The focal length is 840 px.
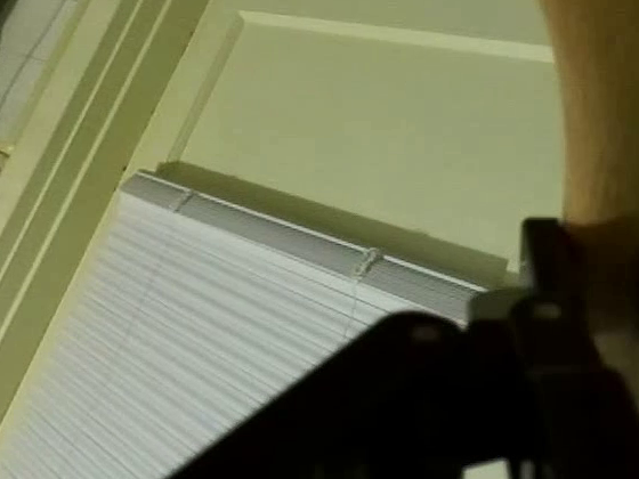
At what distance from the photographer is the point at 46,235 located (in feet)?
4.389

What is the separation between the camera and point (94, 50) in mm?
1319

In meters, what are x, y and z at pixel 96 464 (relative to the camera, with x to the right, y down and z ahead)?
(-0.279, 0.287, 1.155)

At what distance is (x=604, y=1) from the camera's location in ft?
0.412

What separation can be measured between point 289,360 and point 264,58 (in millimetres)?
499

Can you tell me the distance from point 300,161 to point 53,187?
0.422 metres

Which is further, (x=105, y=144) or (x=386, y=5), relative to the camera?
(x=105, y=144)

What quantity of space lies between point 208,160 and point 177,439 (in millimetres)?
410

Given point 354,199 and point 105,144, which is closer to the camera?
point 354,199

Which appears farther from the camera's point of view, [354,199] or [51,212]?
[51,212]

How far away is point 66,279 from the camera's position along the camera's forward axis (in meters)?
1.368

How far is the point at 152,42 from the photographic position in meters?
1.356

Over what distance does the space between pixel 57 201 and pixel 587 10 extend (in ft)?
4.204

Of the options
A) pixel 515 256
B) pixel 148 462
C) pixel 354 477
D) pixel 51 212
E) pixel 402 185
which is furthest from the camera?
pixel 51 212

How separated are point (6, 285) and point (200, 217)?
14.09 inches

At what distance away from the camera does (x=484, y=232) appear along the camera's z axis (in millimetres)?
877

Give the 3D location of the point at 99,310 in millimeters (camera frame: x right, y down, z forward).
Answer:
(-306, 99, 1264)

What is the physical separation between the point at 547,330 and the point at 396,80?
953 millimetres

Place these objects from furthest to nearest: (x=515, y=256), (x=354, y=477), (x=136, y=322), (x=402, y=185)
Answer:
1. (x=136, y=322)
2. (x=402, y=185)
3. (x=515, y=256)
4. (x=354, y=477)

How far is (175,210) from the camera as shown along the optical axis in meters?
1.198

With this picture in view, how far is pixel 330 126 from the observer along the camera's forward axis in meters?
1.106

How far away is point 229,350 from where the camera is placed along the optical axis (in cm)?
103.9

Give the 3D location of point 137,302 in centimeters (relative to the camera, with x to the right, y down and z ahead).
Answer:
(-24.2, 8.4, 120.2)
